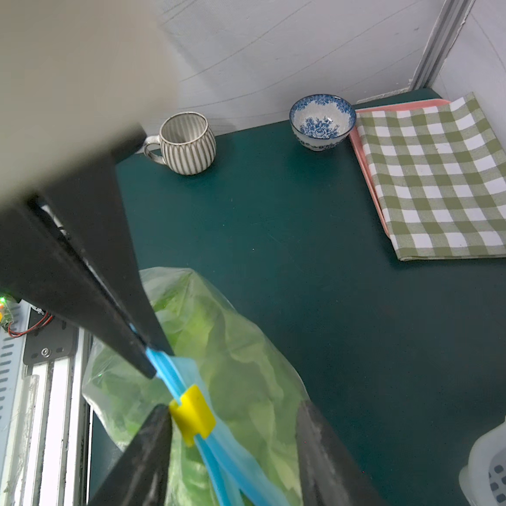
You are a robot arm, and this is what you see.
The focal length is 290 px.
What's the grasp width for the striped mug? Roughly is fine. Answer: Approximately 110 millimetres
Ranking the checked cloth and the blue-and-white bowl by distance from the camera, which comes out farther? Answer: The blue-and-white bowl
